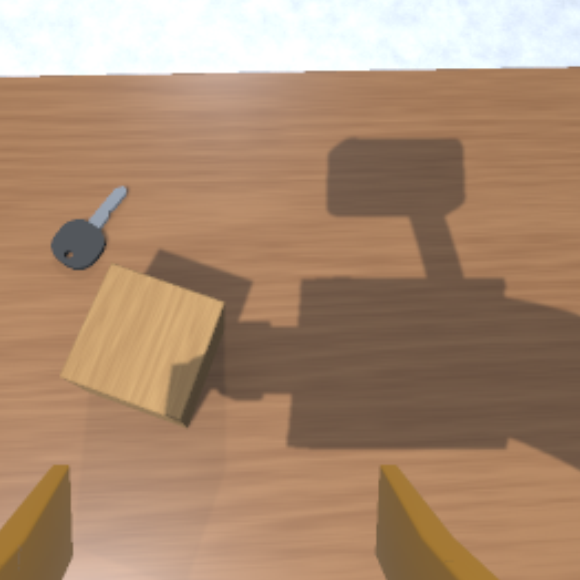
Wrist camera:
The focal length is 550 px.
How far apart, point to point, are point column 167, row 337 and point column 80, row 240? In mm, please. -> approx. 84 millimetres
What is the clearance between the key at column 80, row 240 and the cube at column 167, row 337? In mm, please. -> approx. 24 millimetres
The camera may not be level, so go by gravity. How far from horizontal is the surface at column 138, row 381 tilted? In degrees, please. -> approx. 0°
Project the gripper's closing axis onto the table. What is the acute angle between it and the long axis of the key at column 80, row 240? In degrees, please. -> approx. 56°
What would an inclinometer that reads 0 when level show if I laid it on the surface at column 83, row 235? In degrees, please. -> approx. 0°
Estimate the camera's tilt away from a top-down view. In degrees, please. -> approx. 19°
